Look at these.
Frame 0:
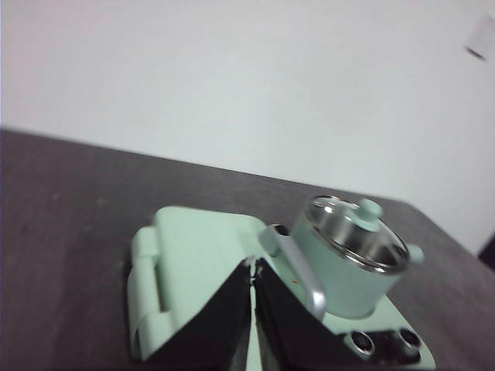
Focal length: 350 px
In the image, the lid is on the right.
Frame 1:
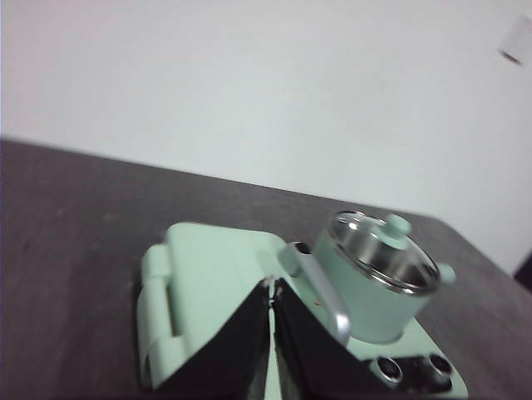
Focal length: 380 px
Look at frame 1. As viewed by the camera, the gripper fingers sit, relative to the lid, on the left.
